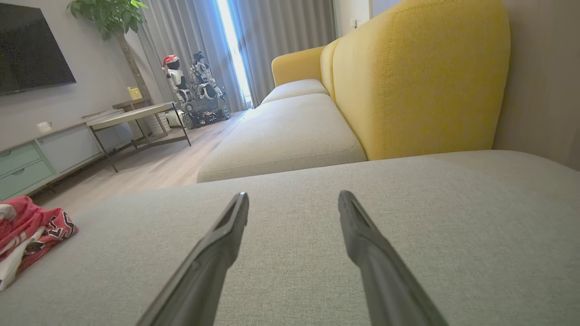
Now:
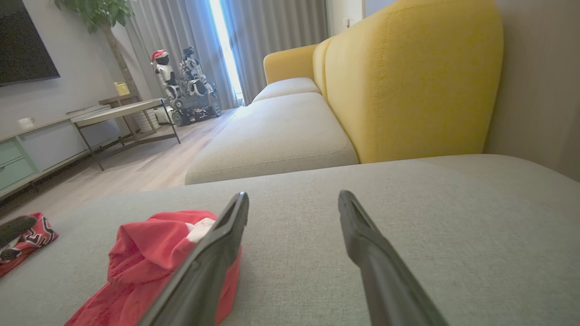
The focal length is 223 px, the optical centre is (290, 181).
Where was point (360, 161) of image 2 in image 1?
[367, 158]
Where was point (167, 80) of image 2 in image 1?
[178, 84]
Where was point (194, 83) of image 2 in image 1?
[204, 87]
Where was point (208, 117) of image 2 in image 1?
[218, 120]
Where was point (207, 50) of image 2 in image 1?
[217, 54]
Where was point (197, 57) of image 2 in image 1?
[207, 61]
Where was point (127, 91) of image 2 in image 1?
[139, 95]
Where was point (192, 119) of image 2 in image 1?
[202, 122]
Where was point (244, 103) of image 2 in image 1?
[253, 105]
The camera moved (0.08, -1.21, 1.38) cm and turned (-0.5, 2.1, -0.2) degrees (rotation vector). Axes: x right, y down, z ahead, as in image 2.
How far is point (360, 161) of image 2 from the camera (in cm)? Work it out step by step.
Same point in image 1: (367, 158)
Lens distortion: small
Without the rotation = (367, 158) rotated by (0.5, -2.1, 0.2) degrees = (358, 157)
Shift in y = 157 − 161 = -4 px, too small to triangulate
Estimated depth ≈ 69.6 cm
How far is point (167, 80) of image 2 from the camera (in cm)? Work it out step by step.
Same point in image 1: (178, 84)
Lens distortion: small
Without the rotation = (178, 84) rotated by (0.5, -2.1, 0.2) degrees = (167, 79)
Shift in y = 79 − 80 = -1 px, too small to triangulate
Estimated depth ≈ 333.2 cm
